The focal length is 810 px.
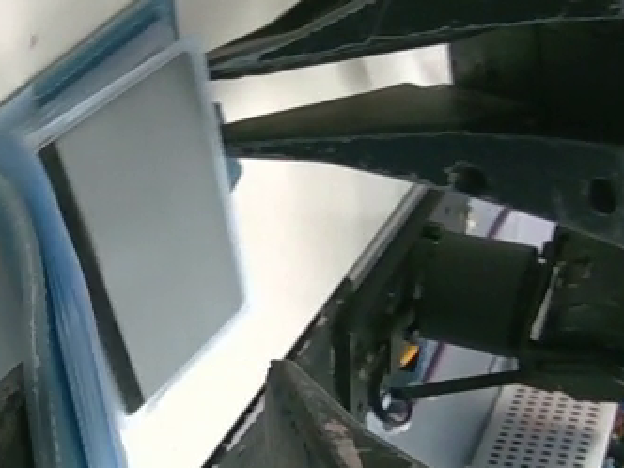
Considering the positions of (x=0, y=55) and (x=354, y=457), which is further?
(x=0, y=55)

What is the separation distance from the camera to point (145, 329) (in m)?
0.215

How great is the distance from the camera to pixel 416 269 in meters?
0.454

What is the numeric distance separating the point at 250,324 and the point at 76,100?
0.149m

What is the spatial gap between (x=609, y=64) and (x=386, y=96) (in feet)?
0.204

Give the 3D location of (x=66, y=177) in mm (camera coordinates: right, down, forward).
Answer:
(-56, -13, 178)

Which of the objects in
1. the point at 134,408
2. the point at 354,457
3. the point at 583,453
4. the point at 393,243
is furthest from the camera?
the point at 583,453

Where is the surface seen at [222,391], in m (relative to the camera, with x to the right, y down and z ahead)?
(-0.034, 0.059, 0.300)

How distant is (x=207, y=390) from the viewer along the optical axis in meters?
0.288

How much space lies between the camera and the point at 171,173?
0.689 ft

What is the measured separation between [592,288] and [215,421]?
0.673 feet

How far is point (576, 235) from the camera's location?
434mm

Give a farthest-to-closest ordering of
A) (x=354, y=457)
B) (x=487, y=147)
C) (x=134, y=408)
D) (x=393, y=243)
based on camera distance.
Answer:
(x=393, y=243), (x=134, y=408), (x=487, y=147), (x=354, y=457)

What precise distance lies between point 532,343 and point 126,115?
0.971ft

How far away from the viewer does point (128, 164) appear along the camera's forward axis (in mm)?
195

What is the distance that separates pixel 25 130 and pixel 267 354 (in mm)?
185

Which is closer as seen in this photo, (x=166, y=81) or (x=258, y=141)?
(x=166, y=81)

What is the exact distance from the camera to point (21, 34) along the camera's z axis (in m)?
0.174

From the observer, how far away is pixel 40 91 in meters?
0.179

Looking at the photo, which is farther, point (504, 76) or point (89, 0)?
point (504, 76)

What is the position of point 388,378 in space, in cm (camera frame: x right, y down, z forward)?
(3.9, 7.8, 45.0)

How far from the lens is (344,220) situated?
385 mm

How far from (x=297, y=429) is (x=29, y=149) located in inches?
3.58
